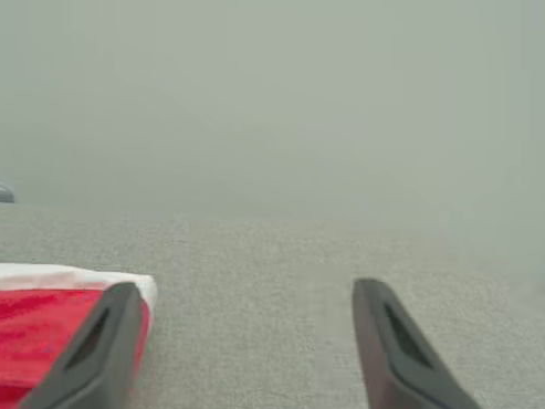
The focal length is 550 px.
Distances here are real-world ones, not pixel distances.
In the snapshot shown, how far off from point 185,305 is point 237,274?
0.187ft

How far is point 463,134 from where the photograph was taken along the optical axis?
838mm

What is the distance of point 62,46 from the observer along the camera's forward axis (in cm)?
70.6

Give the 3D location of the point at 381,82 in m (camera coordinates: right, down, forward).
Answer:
(0.149, -0.166, 0.786)

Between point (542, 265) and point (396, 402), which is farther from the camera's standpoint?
point (542, 265)

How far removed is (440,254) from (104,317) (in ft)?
1.349

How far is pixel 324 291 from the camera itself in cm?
38.0

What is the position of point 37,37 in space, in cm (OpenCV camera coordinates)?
(-30.2, -21.4, 69.5)

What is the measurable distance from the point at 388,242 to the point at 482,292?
3.42 inches

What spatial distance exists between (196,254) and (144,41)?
1.375 feet

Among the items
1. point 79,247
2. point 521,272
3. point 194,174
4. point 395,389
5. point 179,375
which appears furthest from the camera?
point 521,272

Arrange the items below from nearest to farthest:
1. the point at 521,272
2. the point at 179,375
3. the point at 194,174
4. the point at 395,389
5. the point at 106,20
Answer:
the point at 395,389 < the point at 179,375 < the point at 106,20 < the point at 194,174 < the point at 521,272

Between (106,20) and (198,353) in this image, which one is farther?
(106,20)

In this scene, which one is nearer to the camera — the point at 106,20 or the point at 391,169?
the point at 106,20

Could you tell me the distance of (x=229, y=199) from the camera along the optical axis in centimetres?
82.8

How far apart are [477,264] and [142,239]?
27.5cm

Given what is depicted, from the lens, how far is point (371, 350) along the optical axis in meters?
0.094

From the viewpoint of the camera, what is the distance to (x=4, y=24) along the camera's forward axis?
2.247 ft

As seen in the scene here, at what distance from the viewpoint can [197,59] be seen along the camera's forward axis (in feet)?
2.414

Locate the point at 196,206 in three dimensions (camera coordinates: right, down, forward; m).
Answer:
(-0.115, 0.004, 0.816)

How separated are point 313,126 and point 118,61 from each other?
0.281 metres

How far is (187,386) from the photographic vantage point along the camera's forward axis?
274 mm

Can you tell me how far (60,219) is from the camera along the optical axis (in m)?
0.428
